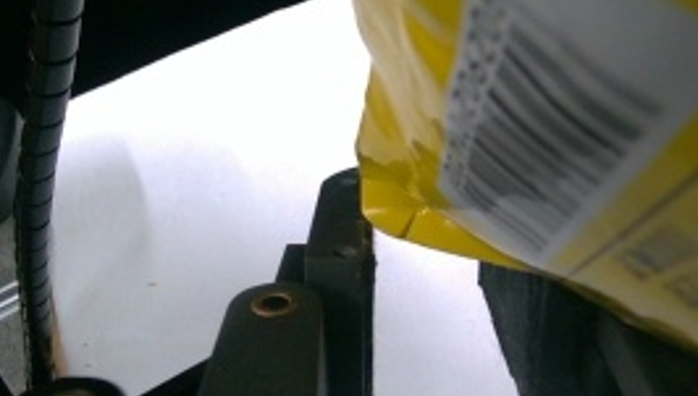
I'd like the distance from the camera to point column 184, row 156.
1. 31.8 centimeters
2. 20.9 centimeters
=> 1.
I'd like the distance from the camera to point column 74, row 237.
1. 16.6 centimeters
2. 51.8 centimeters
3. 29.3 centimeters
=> 3.
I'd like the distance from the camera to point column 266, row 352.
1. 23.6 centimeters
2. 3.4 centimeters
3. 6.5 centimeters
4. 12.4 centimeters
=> 3.
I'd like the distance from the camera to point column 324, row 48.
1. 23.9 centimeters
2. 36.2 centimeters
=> 2.
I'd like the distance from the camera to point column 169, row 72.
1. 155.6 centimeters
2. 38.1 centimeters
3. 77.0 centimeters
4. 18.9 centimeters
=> 2.
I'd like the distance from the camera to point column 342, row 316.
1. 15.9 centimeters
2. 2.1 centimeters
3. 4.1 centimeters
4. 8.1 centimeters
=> 4.
